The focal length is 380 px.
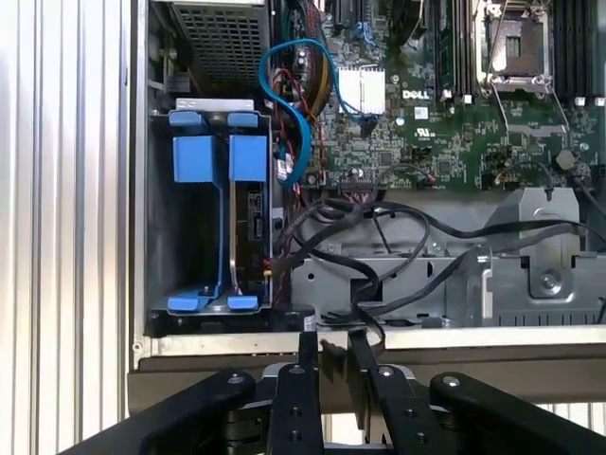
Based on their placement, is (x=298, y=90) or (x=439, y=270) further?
(x=298, y=90)

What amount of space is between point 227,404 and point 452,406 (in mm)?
57

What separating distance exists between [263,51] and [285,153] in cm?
7.7

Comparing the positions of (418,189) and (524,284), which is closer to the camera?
(524,284)

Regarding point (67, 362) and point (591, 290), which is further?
point (67, 362)

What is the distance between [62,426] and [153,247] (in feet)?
0.812

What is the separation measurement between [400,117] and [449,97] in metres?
0.047

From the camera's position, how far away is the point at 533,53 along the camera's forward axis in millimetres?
372

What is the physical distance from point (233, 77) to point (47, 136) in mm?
197

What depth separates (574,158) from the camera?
369mm

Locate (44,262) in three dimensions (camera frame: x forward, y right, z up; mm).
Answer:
(349, -243, -28)

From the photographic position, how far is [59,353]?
34.7 cm

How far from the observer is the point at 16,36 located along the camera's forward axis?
0.353 meters

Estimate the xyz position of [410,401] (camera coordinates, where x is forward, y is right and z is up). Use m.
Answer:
(0.090, 0.026, -0.041)

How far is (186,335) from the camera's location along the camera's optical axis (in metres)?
0.198

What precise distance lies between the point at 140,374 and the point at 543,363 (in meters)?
0.221

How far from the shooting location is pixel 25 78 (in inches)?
13.86

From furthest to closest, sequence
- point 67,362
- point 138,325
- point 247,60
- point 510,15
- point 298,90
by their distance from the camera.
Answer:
point 510,15, point 67,362, point 298,90, point 247,60, point 138,325

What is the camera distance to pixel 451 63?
341 millimetres

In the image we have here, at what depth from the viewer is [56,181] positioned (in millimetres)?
352

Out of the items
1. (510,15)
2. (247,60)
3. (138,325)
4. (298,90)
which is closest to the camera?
(138,325)

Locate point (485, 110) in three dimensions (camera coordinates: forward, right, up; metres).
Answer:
(0.370, 0.182, 0.121)

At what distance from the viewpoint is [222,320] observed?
0.215 metres
